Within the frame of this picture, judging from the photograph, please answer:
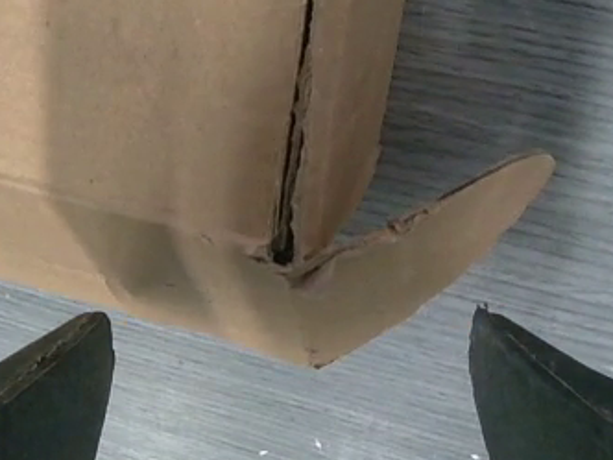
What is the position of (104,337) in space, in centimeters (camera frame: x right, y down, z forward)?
(-4.1, 2.1, 14.4)

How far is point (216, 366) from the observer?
0.210 meters

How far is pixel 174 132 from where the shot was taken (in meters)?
0.109

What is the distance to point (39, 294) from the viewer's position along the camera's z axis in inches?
8.58

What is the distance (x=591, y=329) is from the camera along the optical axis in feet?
0.573

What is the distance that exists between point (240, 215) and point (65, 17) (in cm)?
3.9

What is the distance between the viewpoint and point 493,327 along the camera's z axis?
13.4 centimetres

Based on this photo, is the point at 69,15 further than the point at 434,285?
No

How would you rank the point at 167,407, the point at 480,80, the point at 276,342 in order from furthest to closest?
the point at 167,407, the point at 480,80, the point at 276,342

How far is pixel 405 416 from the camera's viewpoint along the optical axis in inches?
7.85

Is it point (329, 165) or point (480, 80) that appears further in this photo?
point (480, 80)

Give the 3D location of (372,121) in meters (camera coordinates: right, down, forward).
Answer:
(0.013, -0.022, 0.147)

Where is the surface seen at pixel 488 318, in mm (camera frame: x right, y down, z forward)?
(35, 17, 138)

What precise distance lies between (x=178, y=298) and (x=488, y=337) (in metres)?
0.058

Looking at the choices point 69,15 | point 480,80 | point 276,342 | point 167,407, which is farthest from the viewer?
point 167,407

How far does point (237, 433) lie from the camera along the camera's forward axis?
0.219 metres

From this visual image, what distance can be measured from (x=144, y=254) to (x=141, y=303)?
1.6cm

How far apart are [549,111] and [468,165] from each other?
21 millimetres

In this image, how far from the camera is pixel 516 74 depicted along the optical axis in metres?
0.156

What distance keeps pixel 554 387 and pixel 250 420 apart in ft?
0.427

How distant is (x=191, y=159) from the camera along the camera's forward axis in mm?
109

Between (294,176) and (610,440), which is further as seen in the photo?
(294,176)

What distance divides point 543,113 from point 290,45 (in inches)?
3.09
